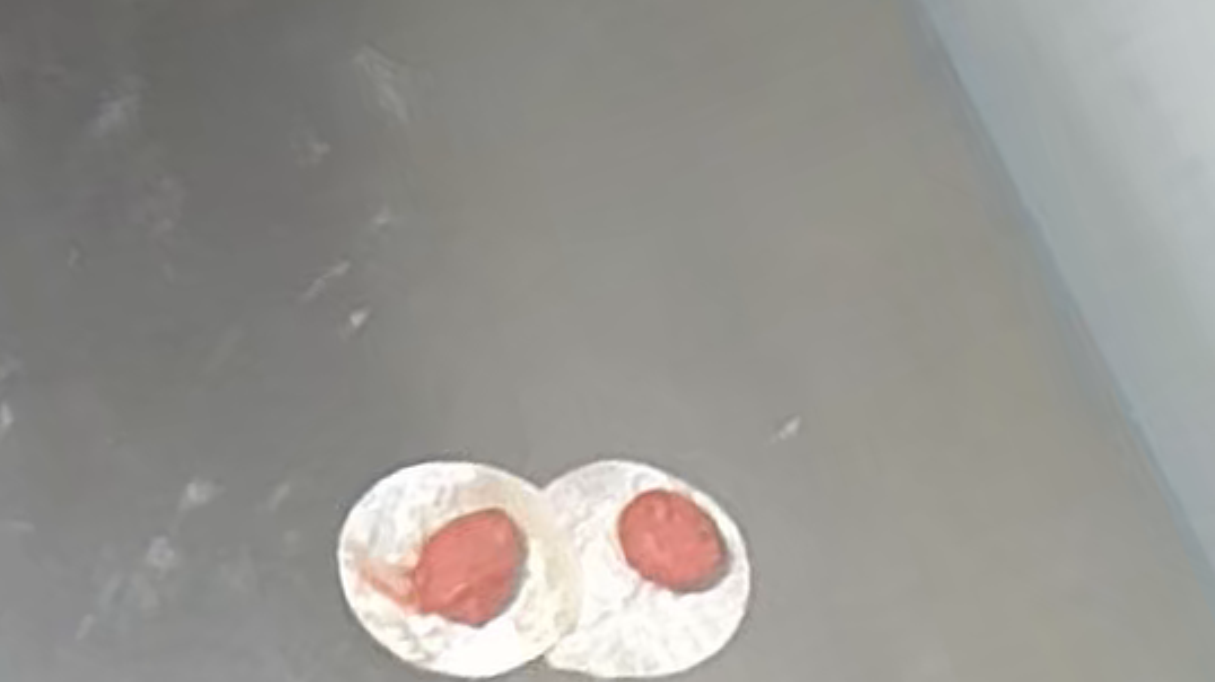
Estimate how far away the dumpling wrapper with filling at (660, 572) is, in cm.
58.1
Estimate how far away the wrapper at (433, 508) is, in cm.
57.2
